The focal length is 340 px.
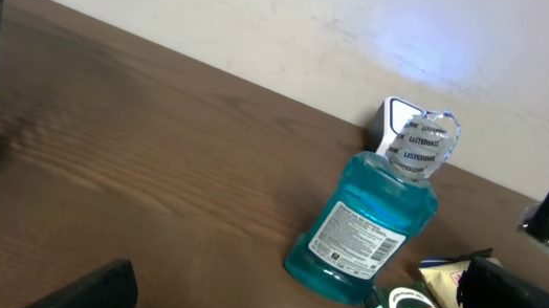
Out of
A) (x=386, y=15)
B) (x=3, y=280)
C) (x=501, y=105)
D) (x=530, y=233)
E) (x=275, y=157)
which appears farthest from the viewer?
(x=501, y=105)

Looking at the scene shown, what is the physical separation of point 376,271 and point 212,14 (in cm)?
46.9

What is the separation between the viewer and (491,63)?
0.563m

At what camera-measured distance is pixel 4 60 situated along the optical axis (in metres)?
0.397

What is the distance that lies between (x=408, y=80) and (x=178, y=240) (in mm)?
481

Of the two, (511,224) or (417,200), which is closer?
(417,200)

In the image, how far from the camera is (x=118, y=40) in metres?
0.542

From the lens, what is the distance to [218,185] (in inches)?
14.32

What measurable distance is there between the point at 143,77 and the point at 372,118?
39.8 cm

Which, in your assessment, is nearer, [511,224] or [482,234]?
[482,234]

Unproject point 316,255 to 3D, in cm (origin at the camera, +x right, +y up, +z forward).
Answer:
(3.5, -8.3, 27.7)

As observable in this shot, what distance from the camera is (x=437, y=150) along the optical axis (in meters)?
0.212

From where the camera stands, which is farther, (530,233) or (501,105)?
(501,105)

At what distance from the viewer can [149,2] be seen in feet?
1.826

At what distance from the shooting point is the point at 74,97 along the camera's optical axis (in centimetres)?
39.2

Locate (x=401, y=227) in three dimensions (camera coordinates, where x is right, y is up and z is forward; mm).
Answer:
(93, -54, 241)

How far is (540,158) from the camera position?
65.2 centimetres

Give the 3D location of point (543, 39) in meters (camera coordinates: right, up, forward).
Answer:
(0.449, 0.192, 0.537)

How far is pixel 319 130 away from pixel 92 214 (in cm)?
36.5

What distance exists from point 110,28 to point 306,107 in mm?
346

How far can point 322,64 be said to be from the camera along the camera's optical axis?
58.7 cm

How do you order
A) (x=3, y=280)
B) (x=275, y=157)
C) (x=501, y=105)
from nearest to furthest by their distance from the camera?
(x=3, y=280), (x=275, y=157), (x=501, y=105)

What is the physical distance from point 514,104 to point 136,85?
639 mm
